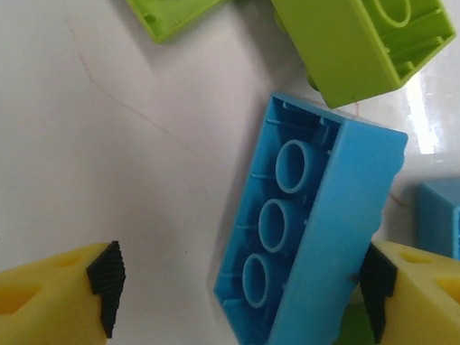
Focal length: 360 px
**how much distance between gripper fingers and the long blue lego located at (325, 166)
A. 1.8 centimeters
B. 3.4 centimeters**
B

